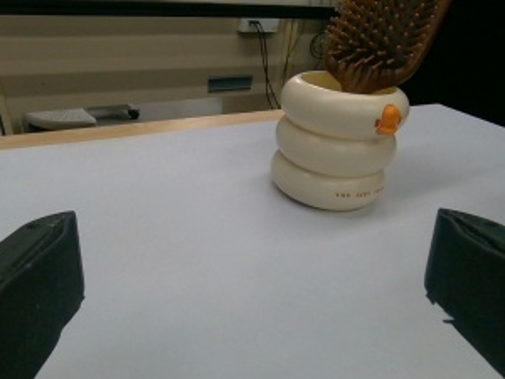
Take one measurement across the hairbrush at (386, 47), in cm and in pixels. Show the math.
Actual size: about 7.5 cm
Opposite edges: (329, 47), (428, 47)
Size in the image = 428 - 329 = 99 px
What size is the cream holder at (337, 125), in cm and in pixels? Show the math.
Actual size: about 9.7 cm
Opposite edges: (277, 129), (393, 156)
Size in the image = sqrt((393 - 277)^2 + (156 - 129)^2) = 119 px
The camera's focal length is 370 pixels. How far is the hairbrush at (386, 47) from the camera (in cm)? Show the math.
Distance from the camera = focal length * actual size / size in the image = 370 * 7.5 / 99 = 28.0 cm
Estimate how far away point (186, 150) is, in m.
0.41
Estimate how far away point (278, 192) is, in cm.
33.9
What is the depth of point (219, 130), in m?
0.47
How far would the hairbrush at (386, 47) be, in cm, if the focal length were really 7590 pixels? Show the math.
Distance from the camera = focal length * actual size / size in the image = 7590 * 7.5 / 99 = 575.0 cm
